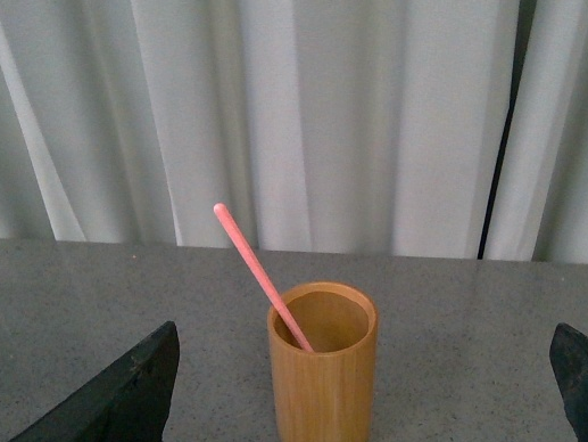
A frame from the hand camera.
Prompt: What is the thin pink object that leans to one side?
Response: It is a pink stick, which looks like a straw or rod.

Prompt: Is the spot at pixel <41, 29> or the spot at pixel <396, 392> the nearer one?
Response: the spot at pixel <396, 392>

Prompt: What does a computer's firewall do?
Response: It monitors network traffic and blocks connections that aren't allowed.

Prompt: What's the camera depth reading for the spot at pixel <382, 99>? A rough figure will do.
Response: 549 millimetres

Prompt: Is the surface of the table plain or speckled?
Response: Lightly speckled

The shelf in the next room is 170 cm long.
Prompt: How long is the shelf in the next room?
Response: The shelf in the next room is 170 cm long.

Prompt: Is it the holder at pixel <324, 375> or the spot at pixel <320, 220> that's farther from the camera?
Response: the spot at pixel <320, 220>

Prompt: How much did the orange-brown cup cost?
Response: Can't tell from the photo

